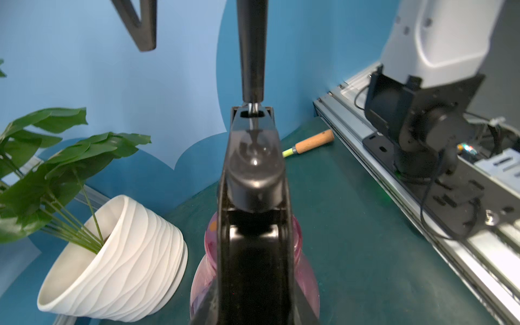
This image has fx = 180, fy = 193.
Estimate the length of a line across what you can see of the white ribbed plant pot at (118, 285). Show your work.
True span ≈ 21.6 cm
Edges: (69, 243), (163, 305)
Span in pixels = √((163 − 69)² + (305 − 243)²) = 113 px
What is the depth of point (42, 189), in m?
0.262
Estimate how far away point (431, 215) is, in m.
0.217
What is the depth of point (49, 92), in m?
0.330
